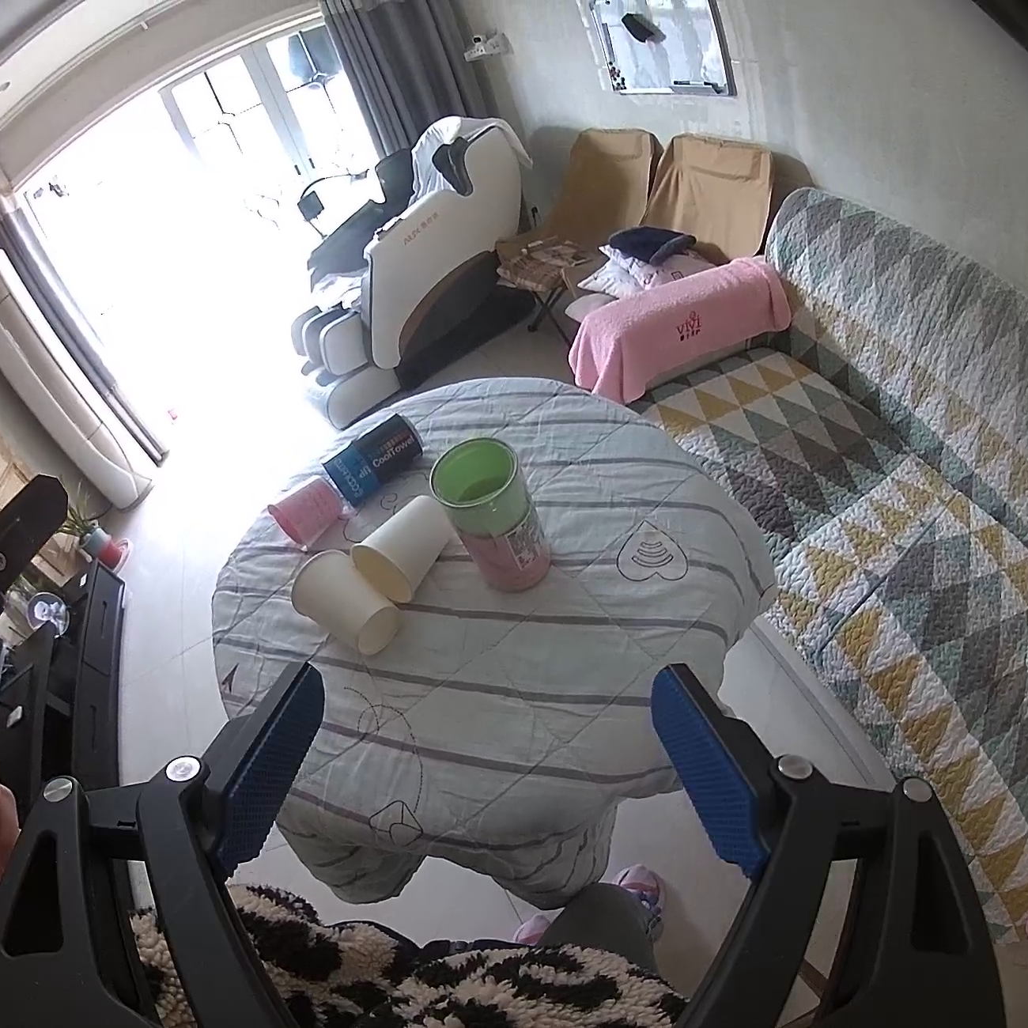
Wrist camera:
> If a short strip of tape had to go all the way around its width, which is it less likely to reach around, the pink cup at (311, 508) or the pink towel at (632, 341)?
the pink towel
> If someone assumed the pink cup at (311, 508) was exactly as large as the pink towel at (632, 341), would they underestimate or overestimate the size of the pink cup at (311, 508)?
overestimate
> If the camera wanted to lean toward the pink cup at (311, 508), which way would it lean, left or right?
left
